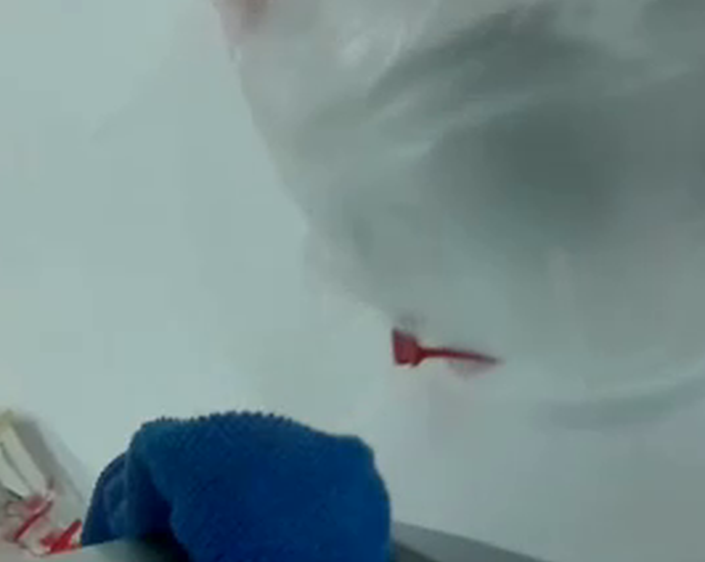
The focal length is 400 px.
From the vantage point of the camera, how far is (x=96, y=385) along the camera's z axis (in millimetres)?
673

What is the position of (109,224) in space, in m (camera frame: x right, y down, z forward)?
(-0.342, -0.088, 0.511)

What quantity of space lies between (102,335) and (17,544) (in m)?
0.698

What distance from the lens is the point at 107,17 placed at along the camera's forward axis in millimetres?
397

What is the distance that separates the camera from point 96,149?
478 millimetres

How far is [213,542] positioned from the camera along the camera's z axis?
6.1cm

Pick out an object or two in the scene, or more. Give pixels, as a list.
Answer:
- bottle [507,27]

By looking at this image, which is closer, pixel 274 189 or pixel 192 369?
pixel 274 189

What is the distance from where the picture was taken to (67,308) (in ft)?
2.063

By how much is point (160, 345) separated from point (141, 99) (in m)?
0.342

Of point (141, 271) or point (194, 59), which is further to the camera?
point (141, 271)

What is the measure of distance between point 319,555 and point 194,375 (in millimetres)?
529

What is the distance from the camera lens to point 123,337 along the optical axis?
1.903ft

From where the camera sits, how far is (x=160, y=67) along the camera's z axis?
0.384 m

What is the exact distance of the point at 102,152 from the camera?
475 millimetres

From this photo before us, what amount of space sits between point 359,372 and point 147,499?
343mm

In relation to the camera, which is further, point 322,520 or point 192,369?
point 192,369

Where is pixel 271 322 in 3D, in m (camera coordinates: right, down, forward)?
(-0.089, 0.045, 0.438)
